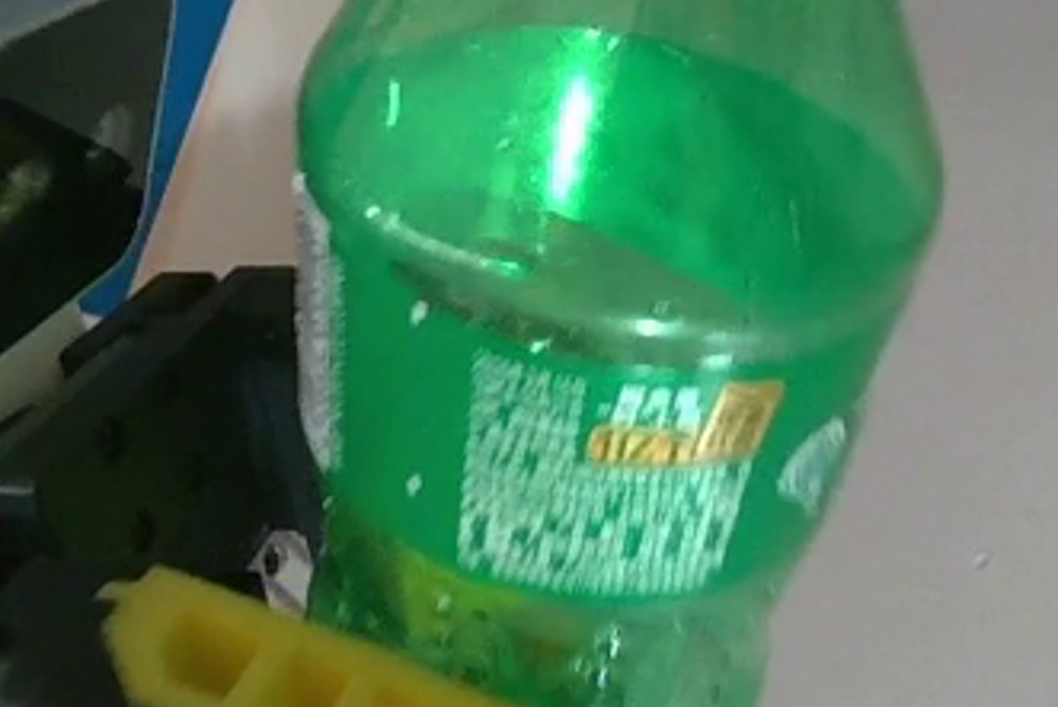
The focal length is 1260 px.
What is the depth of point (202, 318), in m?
0.195
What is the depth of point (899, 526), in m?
0.468
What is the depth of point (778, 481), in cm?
12.0
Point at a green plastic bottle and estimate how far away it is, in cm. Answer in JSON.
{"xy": [618, 183], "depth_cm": 10.2}
